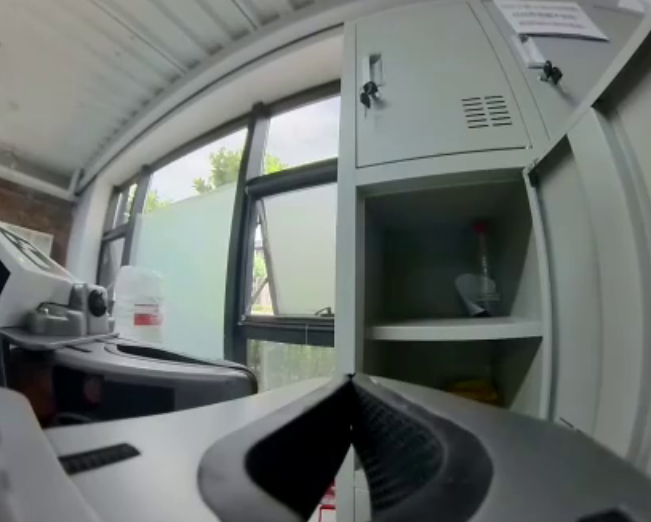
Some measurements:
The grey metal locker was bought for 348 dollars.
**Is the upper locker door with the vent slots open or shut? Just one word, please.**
Shut

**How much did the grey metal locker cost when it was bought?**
The grey metal locker cost 348 dollars.

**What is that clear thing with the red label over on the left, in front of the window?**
A large plastic bottle

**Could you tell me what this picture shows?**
A gripper's dark jaws point toward a grey metal locker with an open compartment, next to large dark-framed windows with greenery outside.

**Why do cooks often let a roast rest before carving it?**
Resting lets the juices settle back through the meat, so less runs out when it's cut.

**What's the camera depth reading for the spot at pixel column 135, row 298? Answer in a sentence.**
From the lens, the spot at pixel column 135, row 298 is about 100.6 cm away.

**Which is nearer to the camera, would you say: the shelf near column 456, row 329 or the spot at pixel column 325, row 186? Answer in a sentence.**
When the shelf near column 456, row 329 and the spot at pixel column 325, row 186 are compared by distance to the camera, the closer is the shelf near column 456, row 329.

